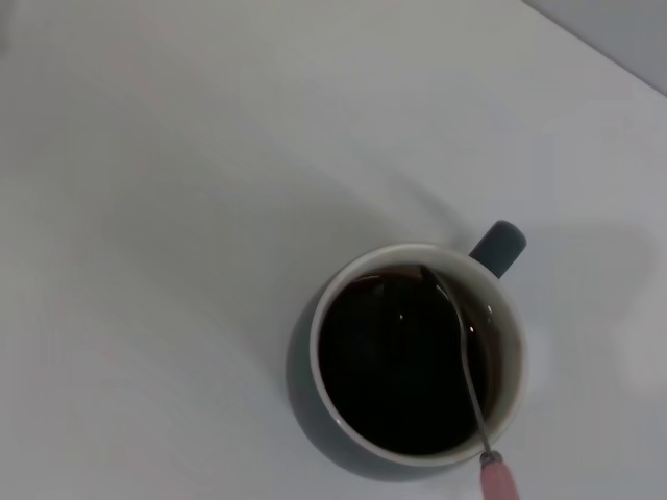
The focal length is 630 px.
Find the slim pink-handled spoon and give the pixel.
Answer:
(469, 379)

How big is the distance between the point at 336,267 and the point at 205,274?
0.211 ft

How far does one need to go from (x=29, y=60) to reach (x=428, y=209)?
22.4 cm

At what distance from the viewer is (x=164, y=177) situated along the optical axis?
0.322 m

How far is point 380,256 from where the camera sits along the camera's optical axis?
0.895 ft

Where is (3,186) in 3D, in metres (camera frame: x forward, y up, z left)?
(0.312, 0.032, 0.165)

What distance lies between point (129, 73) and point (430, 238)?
0.596ft

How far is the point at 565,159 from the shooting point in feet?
1.143

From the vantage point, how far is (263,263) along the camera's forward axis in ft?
1.028

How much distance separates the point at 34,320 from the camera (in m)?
0.294

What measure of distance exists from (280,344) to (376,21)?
0.193m

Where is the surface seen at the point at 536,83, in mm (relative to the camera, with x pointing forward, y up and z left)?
(361, 95, -111)

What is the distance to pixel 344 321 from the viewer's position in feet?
0.947

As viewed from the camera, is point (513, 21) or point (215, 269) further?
point (513, 21)

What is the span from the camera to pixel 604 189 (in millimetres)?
345

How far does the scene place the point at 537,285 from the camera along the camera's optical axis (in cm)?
32.5
